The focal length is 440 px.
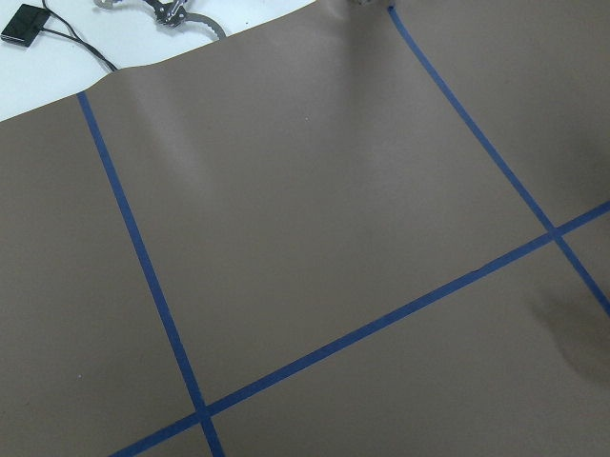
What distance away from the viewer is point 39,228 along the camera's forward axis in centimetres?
47.5

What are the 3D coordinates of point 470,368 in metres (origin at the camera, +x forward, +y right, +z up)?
(0.426, 0.159, -0.134)

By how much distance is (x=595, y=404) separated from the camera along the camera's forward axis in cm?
41.5

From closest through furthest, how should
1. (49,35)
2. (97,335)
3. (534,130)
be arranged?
(97,335) < (534,130) < (49,35)

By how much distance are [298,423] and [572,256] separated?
12.97 inches

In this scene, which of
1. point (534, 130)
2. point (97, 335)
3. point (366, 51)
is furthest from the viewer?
point (366, 51)

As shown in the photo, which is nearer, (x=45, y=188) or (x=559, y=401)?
(x=559, y=401)

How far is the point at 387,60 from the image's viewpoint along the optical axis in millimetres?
552

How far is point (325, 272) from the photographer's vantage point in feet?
1.507

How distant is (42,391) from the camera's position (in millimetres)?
418

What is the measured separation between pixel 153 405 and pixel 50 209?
0.241 meters

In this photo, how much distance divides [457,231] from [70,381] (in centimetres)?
41.6

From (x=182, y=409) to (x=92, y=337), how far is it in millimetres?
115

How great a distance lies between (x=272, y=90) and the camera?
53.7 cm

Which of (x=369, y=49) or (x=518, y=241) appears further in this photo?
(x=369, y=49)

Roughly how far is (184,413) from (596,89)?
596 mm

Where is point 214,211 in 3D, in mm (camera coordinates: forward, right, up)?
(482, -98, 20)

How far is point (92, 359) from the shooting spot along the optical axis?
0.428 m

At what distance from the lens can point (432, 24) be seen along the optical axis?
57.3 centimetres

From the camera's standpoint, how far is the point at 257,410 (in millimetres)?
413

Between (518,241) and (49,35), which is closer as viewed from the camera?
(518,241)

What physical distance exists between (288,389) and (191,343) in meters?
0.105

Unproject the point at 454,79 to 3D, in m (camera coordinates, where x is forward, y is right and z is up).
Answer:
(0.543, 0.183, 0.186)
